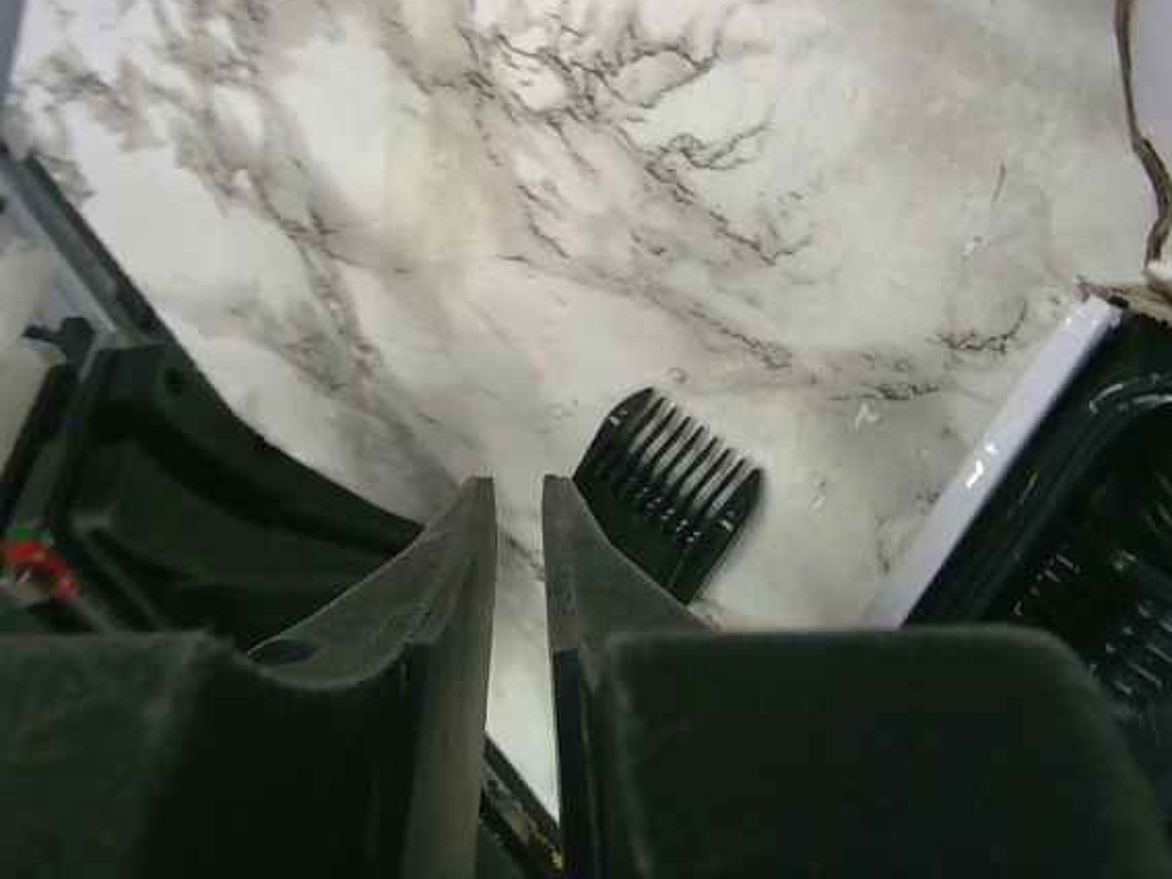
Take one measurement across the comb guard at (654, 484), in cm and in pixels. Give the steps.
Real size: about 4.8 cm
Endpoints: (595, 438), (732, 545)
Apparent size = sqrt((732 - 595)^2 + (545 - 438)^2) = 174 px
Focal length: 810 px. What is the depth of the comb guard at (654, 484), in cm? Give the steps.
Distance from the camera = focal length * real size / apparent size = 810 * 4.8 / 174 = 22.3 cm
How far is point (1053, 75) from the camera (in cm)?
17.0
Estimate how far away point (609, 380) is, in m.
0.243
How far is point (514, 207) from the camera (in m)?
0.258
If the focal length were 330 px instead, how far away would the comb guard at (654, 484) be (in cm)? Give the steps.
Distance from the camera = focal length * real size / apparent size = 330 * 4.8 / 174 = 9.1 cm
